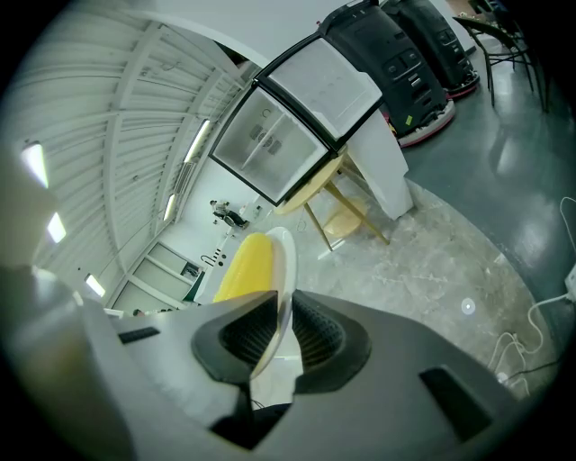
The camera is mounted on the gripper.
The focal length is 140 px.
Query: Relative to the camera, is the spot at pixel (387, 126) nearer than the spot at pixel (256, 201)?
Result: yes
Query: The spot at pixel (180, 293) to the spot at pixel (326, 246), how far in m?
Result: 5.11 m
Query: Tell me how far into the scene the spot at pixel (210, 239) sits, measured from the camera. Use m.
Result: 4.90 m
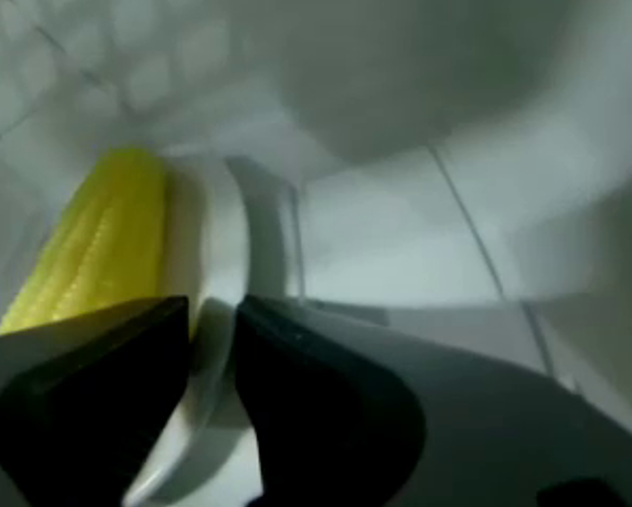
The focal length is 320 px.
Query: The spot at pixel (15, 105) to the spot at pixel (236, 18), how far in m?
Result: 0.16 m
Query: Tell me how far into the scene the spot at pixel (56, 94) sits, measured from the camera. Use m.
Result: 0.13 m
